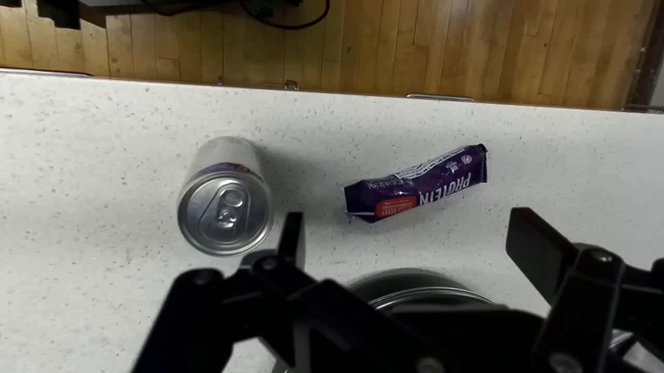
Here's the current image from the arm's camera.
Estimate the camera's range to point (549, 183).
Approx. 0.410 m.

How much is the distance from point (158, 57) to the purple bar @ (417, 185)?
Approx. 1.063 m.

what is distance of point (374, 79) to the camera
Approx. 1.292 m.

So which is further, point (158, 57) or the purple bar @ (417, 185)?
Point (158, 57).

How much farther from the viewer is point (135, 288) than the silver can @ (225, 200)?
Approx. 0.106 m.

